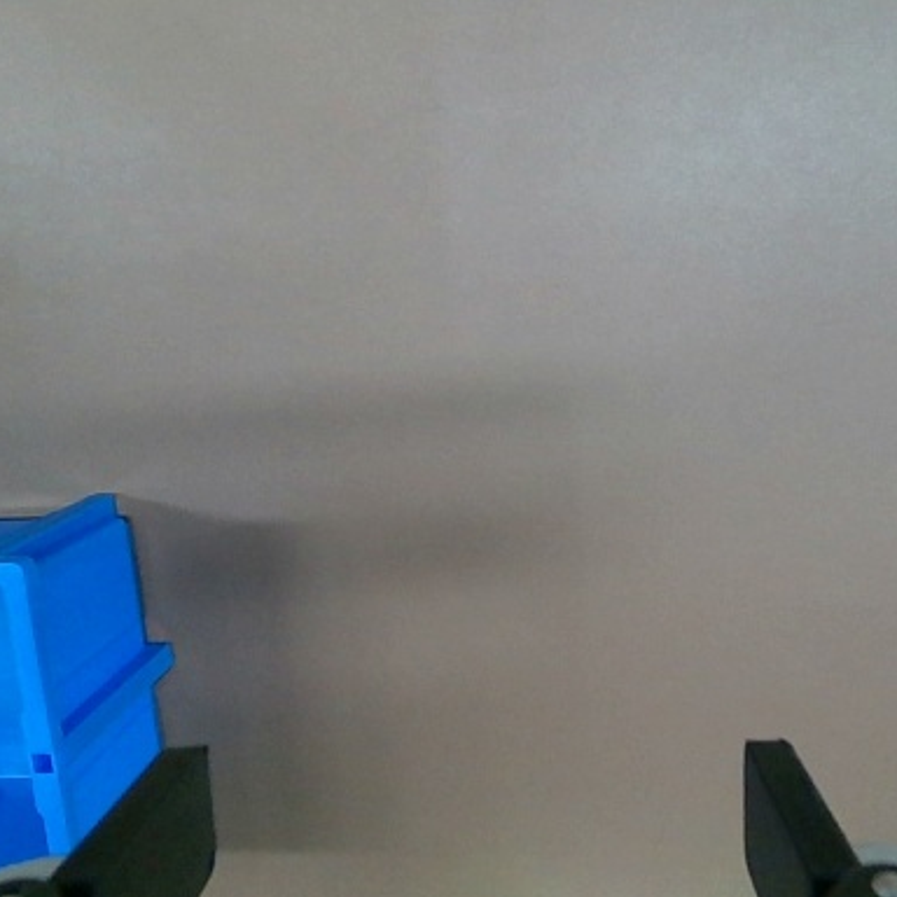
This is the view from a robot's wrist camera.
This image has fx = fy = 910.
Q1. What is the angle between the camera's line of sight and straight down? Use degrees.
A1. 16

